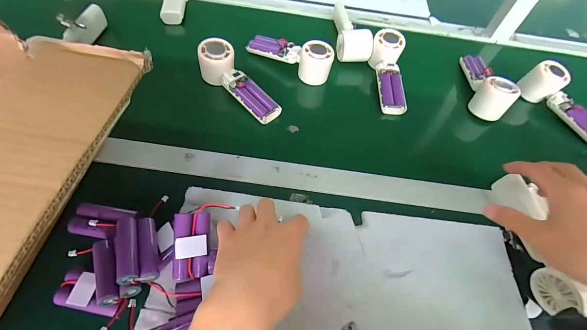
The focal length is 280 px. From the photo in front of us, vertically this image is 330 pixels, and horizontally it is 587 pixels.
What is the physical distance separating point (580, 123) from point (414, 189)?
35.9 centimetres

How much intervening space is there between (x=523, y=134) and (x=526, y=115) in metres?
0.038

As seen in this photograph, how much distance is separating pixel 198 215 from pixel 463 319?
30.7 cm

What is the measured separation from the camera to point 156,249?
11.43 inches

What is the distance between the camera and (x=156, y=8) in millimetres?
581

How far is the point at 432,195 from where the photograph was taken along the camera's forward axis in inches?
15.05

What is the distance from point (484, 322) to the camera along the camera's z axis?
0.996ft

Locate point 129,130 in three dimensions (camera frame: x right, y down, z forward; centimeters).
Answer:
(-22.2, -4.6, 38.2)

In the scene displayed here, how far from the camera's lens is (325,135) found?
0.455 meters

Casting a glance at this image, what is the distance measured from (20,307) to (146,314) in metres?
0.129

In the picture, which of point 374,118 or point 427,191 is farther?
point 374,118

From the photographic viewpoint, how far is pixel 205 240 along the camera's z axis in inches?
11.60

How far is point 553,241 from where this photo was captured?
0.798 feet

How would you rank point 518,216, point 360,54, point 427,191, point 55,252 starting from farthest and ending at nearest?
point 360,54, point 427,191, point 55,252, point 518,216

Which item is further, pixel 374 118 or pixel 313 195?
pixel 374 118

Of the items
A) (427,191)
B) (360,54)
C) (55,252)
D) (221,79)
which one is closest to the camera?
(55,252)

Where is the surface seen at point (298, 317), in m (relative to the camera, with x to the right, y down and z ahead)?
(0.005, 0.158, 0.290)

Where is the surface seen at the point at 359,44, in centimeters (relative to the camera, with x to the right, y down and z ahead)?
(12.1, -22.1, 51.6)

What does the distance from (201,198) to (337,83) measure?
0.364m

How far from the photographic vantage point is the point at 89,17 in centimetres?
49.6

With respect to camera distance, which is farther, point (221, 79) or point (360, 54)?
point (360, 54)

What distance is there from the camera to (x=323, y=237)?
0.338 meters

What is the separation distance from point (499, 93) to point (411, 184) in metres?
0.227
